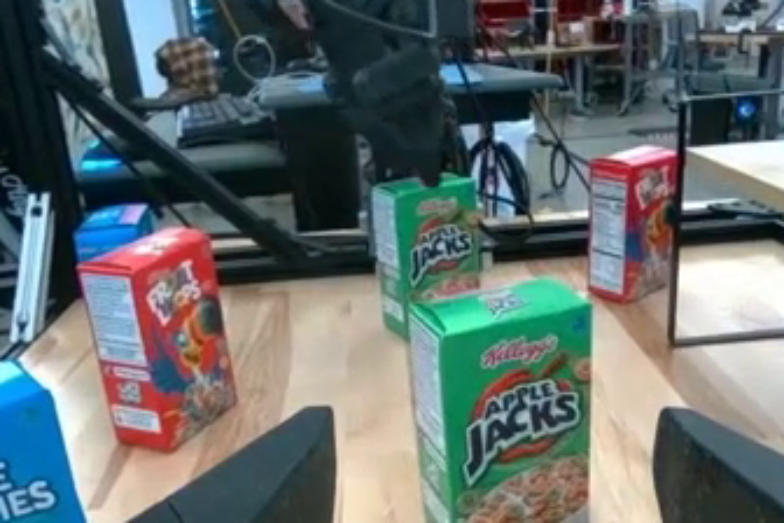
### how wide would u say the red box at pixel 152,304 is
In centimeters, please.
Best guess: 7.6 cm.

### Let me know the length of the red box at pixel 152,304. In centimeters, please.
Roughly 12.6 cm.

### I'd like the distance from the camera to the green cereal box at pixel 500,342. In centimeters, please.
I'd say 31.7 cm.

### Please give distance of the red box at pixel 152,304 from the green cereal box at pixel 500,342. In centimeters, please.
It's about 22.8 cm.

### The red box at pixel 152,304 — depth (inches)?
The red box at pixel 152,304 sits about 17.3 in away.

